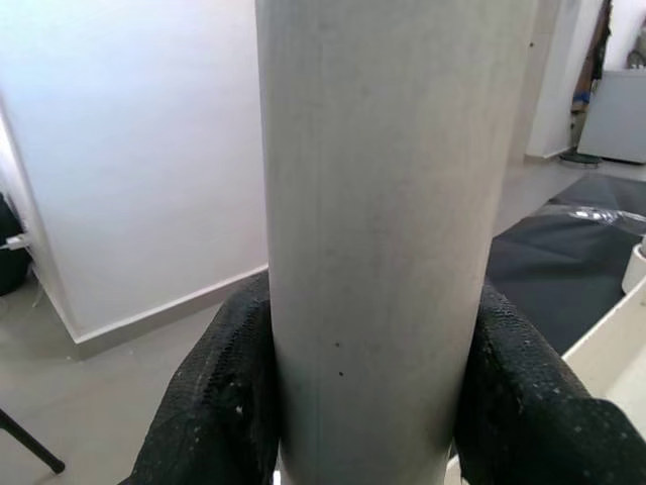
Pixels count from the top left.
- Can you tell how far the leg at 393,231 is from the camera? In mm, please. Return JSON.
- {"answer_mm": 54}
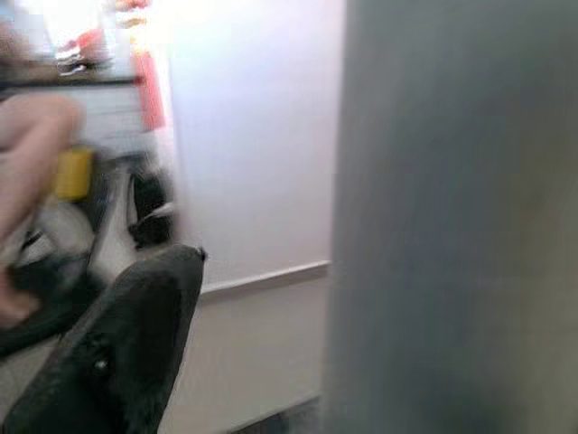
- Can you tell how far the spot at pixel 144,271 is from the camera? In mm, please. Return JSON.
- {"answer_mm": 75}
